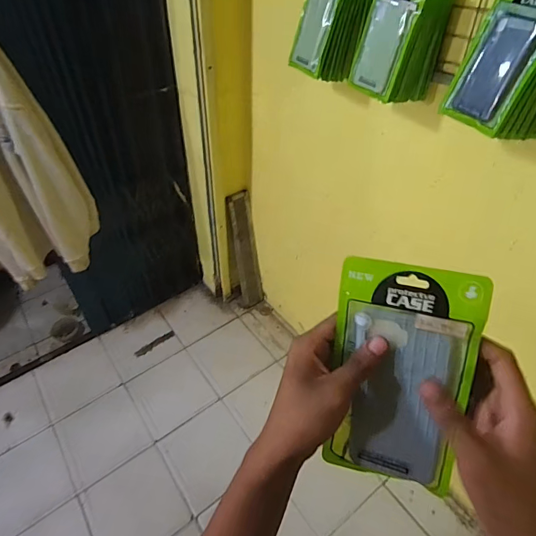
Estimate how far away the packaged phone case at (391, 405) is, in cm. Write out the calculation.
Edges: (420, 265), (385, 476)
Actual size ≈ 18.8 cm
Apparent size = √((420 − 385)² + (476 − 265)²) = 214 px
Focal length ≈ 400 px
Distance from the camera = focal length × actual size / apparent size = 400 × 18.8 / 214 = 35.1 cm
